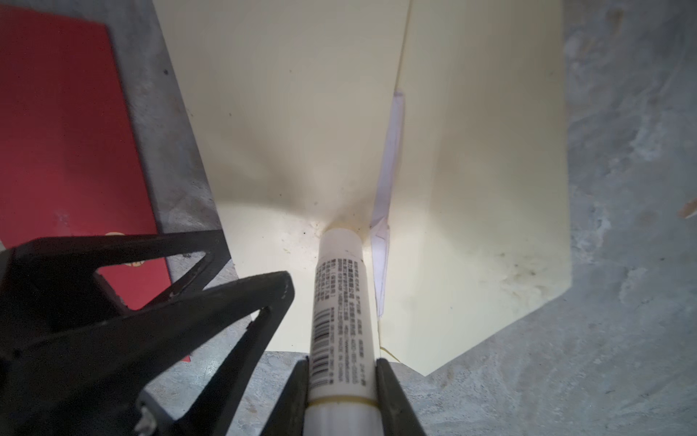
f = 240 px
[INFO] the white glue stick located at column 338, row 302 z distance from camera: 96mm
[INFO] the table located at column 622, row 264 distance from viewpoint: 127mm
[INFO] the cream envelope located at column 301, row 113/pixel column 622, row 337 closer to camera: The cream envelope located at column 301, row 113
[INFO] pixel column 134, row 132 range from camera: 121mm
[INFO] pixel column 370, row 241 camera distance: 133mm
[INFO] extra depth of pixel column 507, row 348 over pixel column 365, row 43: 76mm
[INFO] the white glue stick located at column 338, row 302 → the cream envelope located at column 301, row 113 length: 77mm
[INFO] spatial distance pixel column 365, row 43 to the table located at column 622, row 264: 164mm
